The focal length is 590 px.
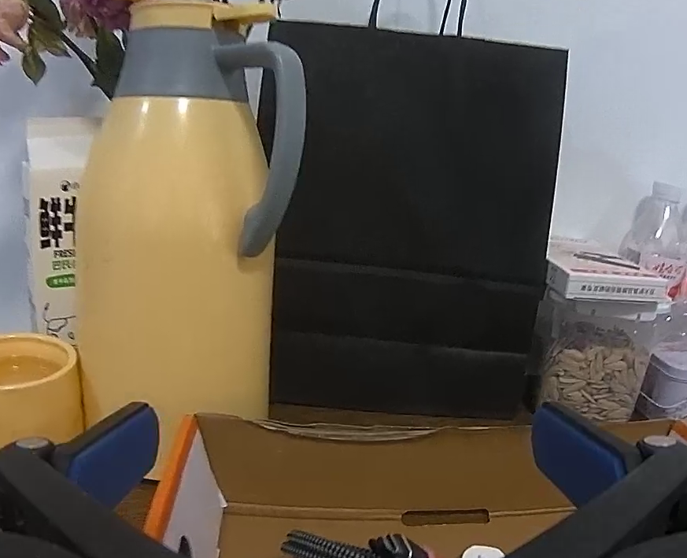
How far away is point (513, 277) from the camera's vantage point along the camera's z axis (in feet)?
1.59

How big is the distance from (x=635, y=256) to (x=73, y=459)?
59.2 centimetres

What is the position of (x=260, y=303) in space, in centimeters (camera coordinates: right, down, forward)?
(-5.5, 1.6, 38.5)

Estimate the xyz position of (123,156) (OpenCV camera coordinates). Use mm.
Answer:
(-133, -74, 334)

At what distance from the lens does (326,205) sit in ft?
1.60

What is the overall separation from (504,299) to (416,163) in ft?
0.45

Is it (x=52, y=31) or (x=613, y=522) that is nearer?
(x=613, y=522)

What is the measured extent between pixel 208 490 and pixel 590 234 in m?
0.47

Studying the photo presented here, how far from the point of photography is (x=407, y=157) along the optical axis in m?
0.47

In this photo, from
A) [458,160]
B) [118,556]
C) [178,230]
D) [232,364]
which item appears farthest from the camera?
[458,160]

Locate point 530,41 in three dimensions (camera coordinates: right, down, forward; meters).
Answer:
(0.191, -0.242, 0.546)

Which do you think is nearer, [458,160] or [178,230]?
[178,230]

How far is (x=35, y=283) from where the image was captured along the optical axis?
16.72 inches

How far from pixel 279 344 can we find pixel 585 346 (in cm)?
27.0

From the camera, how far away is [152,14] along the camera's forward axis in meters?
0.33

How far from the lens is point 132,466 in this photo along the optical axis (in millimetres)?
123

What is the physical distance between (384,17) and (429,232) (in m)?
0.23

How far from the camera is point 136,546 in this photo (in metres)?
0.07

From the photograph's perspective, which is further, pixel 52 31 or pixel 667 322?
pixel 667 322

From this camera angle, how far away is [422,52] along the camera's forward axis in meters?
0.46

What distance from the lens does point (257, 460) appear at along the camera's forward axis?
34.0cm

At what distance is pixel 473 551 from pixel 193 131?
0.985 feet

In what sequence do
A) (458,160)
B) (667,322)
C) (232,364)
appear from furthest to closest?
(667,322), (458,160), (232,364)
